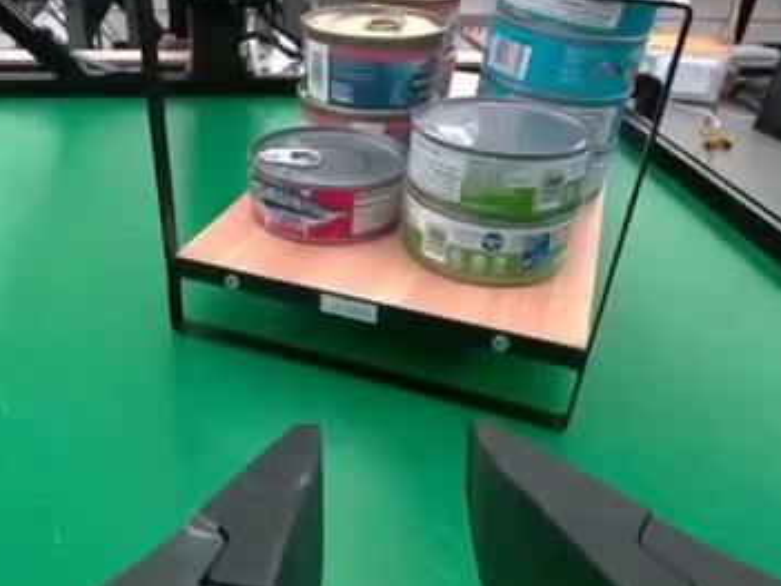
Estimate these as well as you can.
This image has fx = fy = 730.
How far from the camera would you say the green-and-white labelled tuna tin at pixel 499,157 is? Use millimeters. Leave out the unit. 310
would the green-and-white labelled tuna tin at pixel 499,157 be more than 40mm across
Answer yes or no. yes
